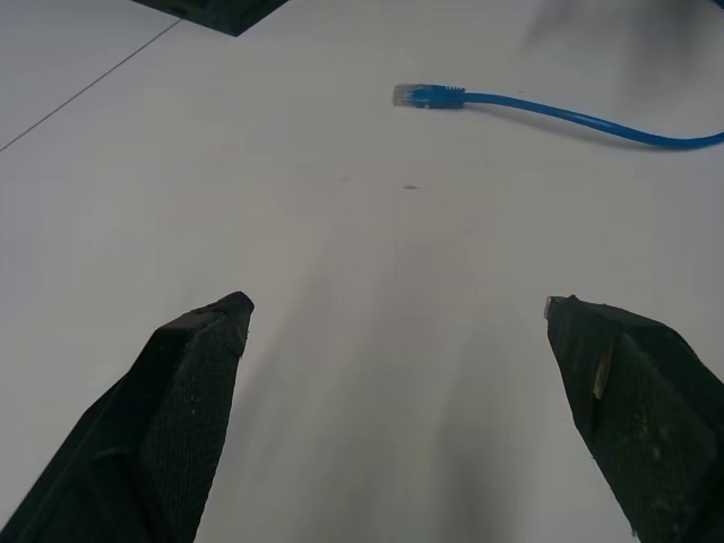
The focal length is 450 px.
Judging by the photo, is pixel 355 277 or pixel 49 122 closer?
pixel 355 277

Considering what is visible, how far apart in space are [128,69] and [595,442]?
13.40 inches

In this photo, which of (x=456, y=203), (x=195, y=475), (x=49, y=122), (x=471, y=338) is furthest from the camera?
(x=49, y=122)

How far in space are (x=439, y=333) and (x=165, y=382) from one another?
0.13 metres

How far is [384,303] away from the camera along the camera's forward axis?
0.19 metres

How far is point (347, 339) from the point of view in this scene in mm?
178

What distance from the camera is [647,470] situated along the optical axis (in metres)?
0.07

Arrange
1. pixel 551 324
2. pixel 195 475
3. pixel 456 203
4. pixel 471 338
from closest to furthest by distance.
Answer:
pixel 195 475, pixel 551 324, pixel 471 338, pixel 456 203

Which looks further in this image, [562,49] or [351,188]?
[562,49]

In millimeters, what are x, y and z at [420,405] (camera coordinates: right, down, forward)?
(21, 47, 159)

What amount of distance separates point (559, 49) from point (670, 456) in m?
0.30

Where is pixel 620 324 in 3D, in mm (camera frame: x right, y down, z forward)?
(44, 8, 74)

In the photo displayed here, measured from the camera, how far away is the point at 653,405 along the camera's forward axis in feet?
0.21

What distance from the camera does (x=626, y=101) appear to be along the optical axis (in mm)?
258

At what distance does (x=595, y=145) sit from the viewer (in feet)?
0.78

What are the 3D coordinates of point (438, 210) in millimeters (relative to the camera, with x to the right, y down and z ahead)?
(37, -30, 216)

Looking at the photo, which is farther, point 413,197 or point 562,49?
point 562,49

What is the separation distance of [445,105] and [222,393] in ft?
0.73

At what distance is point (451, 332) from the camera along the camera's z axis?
17.6 cm

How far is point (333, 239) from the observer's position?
20.8cm

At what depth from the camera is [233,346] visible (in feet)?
0.30

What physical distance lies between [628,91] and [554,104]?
0.160ft

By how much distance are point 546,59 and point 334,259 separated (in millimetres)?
204
